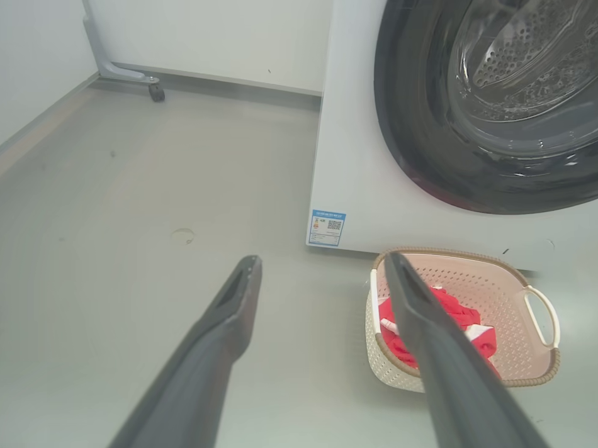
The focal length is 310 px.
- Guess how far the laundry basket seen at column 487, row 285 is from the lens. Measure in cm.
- 61.7 centimetres.
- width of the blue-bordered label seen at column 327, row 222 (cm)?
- 6.7 centimetres.
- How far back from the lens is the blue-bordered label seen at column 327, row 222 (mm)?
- 642 millimetres.
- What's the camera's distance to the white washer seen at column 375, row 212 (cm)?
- 61.2 centimetres.
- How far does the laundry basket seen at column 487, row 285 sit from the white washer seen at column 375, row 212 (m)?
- 0.269 metres.
